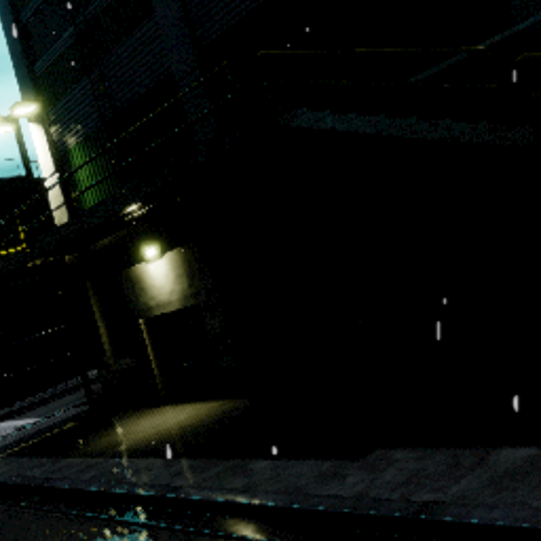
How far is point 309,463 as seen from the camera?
34.2ft

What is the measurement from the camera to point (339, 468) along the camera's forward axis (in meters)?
9.82

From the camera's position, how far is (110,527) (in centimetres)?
1168

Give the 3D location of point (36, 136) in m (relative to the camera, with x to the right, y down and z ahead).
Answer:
(-7.47, -4.42, 21.07)

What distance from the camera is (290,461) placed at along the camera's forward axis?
10.8 m

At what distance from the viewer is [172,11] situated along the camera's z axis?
14.8 metres

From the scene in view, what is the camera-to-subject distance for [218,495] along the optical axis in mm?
10351

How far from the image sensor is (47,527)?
12911 mm

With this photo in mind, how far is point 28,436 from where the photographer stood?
22.6 metres

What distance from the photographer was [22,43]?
2056 centimetres
